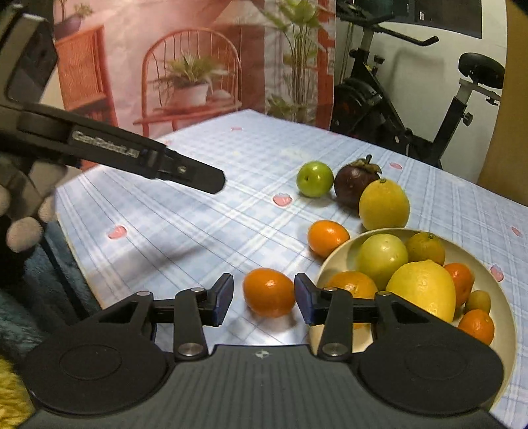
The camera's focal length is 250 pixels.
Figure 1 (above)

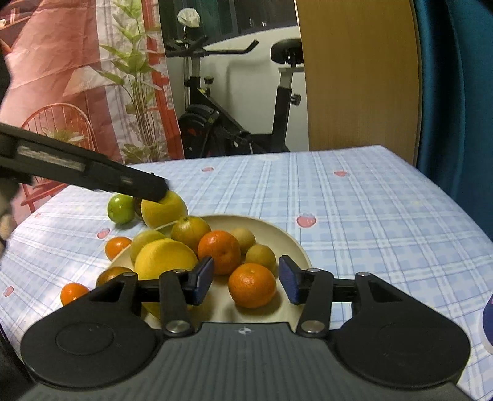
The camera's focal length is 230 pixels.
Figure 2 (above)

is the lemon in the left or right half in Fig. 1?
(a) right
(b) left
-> a
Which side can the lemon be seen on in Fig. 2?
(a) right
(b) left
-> b
